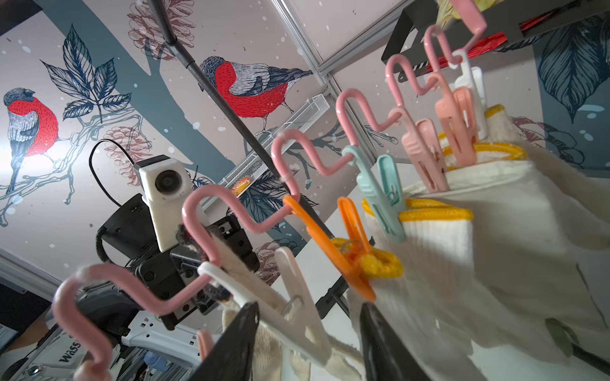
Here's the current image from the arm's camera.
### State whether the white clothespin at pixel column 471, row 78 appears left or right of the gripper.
Right

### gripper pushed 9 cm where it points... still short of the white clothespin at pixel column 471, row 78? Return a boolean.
True

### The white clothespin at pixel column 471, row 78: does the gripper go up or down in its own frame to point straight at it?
Up

